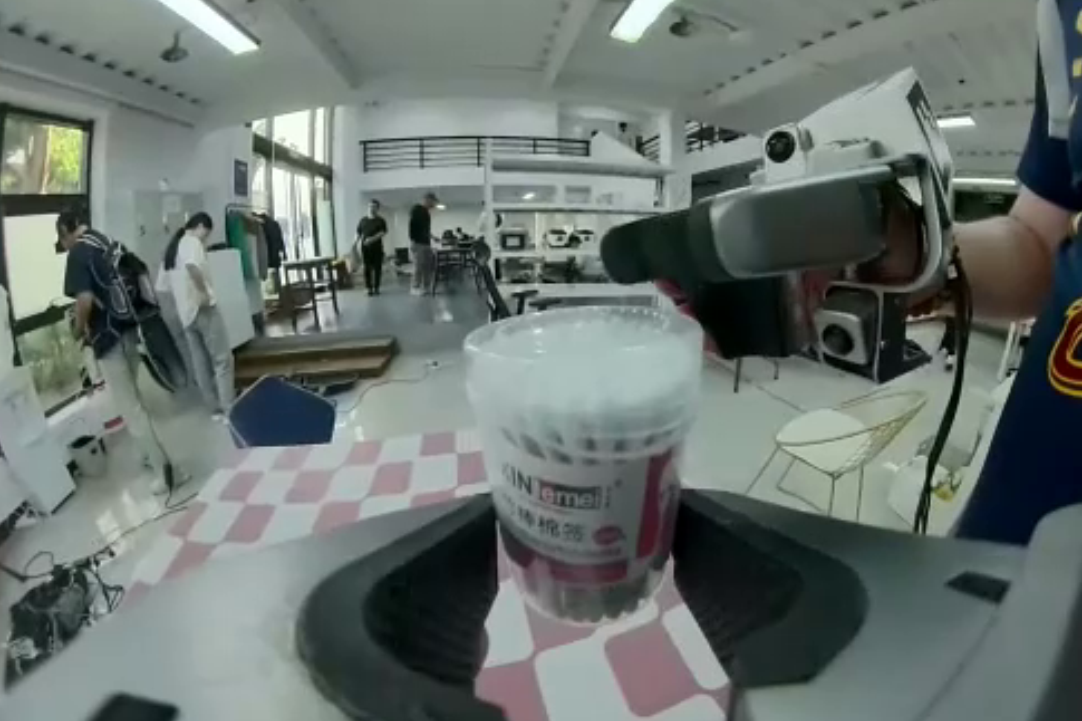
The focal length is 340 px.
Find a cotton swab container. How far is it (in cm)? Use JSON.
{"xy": [583, 440], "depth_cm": 6.4}
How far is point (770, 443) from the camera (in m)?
1.914
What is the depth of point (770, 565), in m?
0.053
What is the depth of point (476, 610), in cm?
7.1
